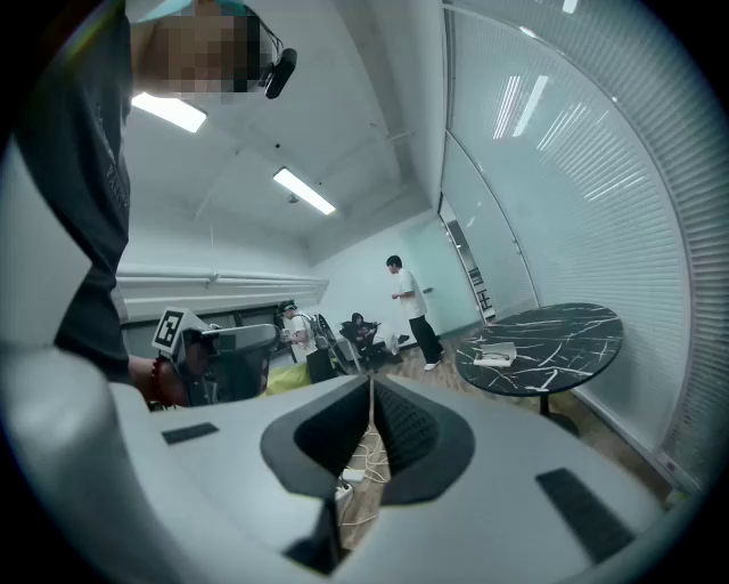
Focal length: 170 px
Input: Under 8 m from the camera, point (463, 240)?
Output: yep
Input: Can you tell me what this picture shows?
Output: A wide fisheye view from a gripper shows a white room with several people, a dark marble-patterned table, a frosted glass wall and cables on the wooden-looking floor.
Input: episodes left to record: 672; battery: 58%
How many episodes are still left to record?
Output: There are 672 episodes left to record.
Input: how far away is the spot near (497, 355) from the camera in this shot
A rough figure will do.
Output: I'd estimate 0.6 m.
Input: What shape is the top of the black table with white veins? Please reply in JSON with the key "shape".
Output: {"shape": "round"}
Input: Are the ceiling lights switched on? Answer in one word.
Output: Yes
